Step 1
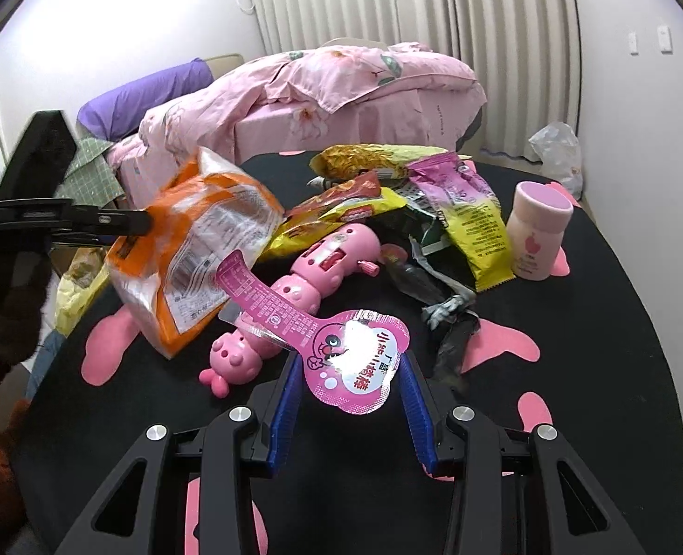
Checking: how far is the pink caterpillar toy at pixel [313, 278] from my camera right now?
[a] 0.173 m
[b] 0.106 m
[a] 0.173 m
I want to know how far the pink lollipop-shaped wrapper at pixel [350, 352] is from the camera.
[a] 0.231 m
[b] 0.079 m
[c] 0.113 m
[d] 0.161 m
[c] 0.113 m
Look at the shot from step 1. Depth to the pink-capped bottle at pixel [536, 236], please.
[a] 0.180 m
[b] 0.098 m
[a] 0.180 m
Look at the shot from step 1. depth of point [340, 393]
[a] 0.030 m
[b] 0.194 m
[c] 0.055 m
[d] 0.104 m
[d] 0.104 m
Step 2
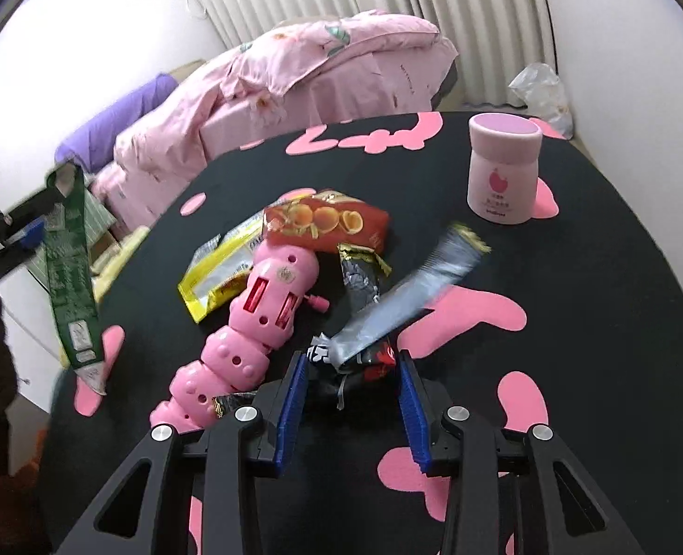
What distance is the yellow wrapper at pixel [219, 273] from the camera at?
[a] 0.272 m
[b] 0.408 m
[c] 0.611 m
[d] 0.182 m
[d] 0.182 m
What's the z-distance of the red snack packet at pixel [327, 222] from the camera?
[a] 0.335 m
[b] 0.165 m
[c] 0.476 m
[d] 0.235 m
[b] 0.165 m
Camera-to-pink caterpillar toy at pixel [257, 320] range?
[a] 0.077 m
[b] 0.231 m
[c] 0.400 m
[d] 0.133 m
[d] 0.133 m
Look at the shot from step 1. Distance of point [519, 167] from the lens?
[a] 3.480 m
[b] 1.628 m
[b] 1.628 m
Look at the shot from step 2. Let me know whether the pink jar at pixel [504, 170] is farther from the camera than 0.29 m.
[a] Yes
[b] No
[b] No
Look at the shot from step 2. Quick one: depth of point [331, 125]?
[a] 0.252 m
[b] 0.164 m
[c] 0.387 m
[c] 0.387 m
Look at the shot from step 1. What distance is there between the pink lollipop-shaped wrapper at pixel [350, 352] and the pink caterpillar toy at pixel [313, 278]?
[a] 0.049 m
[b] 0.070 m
[b] 0.070 m
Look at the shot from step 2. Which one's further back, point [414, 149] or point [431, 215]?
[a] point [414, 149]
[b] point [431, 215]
[a] point [414, 149]
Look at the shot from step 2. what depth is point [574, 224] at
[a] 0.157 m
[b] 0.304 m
[a] 0.157 m
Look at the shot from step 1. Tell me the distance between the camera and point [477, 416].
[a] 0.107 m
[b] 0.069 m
[b] 0.069 m
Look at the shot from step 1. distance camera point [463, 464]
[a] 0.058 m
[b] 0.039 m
[a] 0.058 m
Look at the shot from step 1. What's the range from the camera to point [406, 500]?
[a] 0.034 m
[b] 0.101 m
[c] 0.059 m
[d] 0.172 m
[b] 0.101 m
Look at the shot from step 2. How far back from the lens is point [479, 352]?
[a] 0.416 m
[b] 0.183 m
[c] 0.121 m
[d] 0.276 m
[c] 0.121 m
